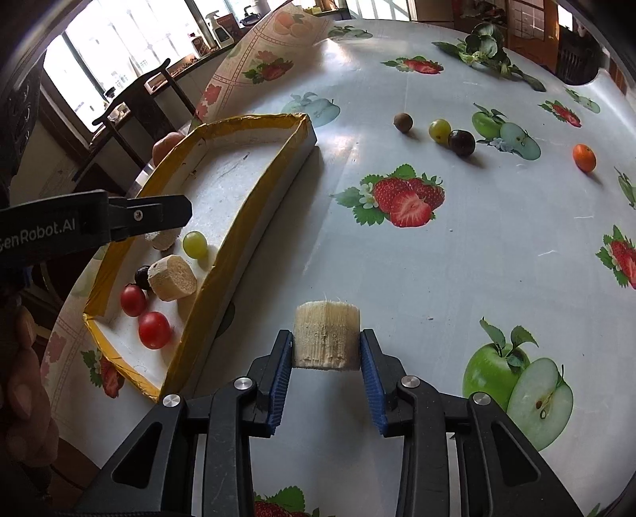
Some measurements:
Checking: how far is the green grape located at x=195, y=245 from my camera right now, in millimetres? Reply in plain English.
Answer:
The green grape located at x=195, y=245 has a depth from the camera of 195 mm.
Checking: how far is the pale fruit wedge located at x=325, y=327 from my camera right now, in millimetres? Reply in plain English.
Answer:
The pale fruit wedge located at x=325, y=327 has a depth from the camera of 108 mm.
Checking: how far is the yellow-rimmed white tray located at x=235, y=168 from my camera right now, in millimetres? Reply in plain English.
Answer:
The yellow-rimmed white tray located at x=235, y=168 has a depth from the camera of 260 mm.
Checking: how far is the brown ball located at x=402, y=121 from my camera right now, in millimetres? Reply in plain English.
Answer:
The brown ball located at x=402, y=121 has a depth from the camera of 208 mm.
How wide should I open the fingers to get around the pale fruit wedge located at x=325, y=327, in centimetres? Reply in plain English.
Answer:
For the pale fruit wedge located at x=325, y=327, the width is 3.1 cm.
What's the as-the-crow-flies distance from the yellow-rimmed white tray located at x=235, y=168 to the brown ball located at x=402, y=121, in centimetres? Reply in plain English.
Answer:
The yellow-rimmed white tray located at x=235, y=168 and the brown ball located at x=402, y=121 are 19.8 cm apart.
